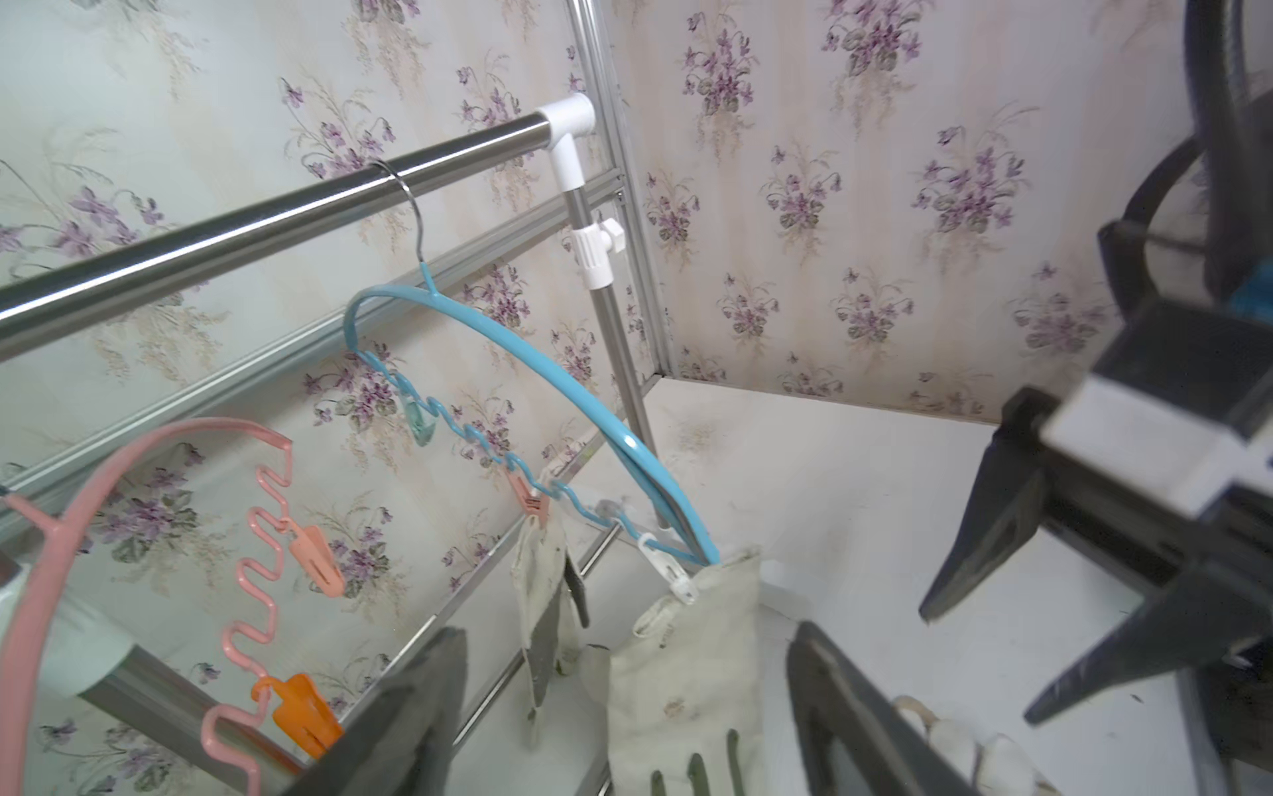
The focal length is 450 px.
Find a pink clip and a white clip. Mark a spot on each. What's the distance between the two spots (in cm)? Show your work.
Pink clip: pixel (311, 551), depth: about 35.0 cm
White clip: pixel (669, 568), depth: about 31.9 cm
Difference in the image plane: about 27.7 cm
Depth difference = 35.0 - 31.9 = 3.1 cm
Straight-line distance = sqrt(difference in the image plane^2 + depth difference^2) = sqrt(27.7^2 + 3.1^2) = 27.9 cm
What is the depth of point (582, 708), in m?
0.48
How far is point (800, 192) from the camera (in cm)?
70.0
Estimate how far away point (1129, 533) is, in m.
0.17
